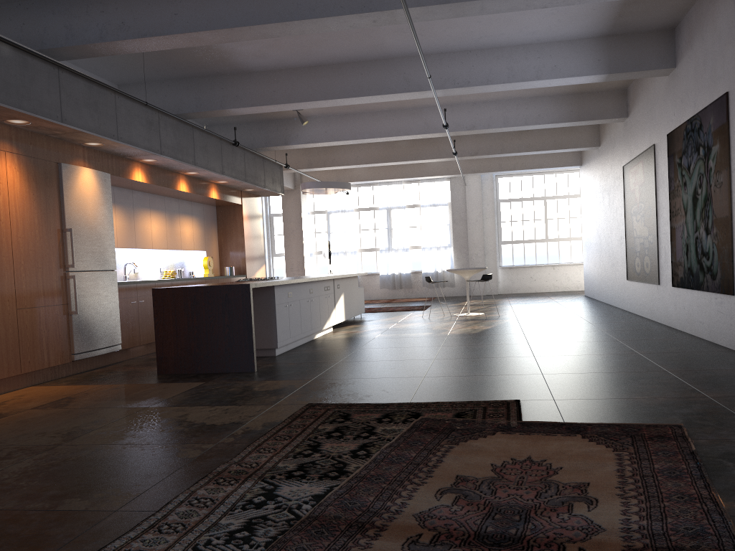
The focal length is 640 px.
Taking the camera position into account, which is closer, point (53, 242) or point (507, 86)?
point (53, 242)

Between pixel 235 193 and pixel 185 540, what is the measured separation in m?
10.4

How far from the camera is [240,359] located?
6.92 m

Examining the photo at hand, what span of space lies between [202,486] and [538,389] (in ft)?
9.79

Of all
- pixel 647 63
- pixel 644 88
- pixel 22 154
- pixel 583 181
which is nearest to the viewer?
pixel 22 154

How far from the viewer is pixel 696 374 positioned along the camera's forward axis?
552 cm

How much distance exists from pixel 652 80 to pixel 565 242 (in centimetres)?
1068

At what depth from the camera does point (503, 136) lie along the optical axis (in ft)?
47.0

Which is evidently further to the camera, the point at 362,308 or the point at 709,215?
the point at 362,308

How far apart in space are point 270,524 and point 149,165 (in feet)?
25.4

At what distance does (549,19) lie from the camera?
771 centimetres

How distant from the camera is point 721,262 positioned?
6.96m

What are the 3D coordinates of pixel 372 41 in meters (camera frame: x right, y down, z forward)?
(-0.28, -3.19, 8.19)

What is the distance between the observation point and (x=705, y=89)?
23.7ft

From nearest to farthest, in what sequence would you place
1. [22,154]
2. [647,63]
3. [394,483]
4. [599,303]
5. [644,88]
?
[394,483] < [22,154] < [647,63] < [644,88] < [599,303]

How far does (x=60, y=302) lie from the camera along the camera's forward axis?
7164 mm

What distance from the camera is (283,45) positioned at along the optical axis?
8.16 metres

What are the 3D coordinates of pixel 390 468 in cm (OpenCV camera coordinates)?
(-2, 93, 329)

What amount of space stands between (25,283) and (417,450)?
511 cm

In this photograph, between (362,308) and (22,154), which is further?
(362,308)

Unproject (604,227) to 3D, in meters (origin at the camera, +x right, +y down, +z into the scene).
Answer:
(4.61, -1.37, 14.01)

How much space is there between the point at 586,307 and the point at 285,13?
927 cm

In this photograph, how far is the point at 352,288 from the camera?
12504mm
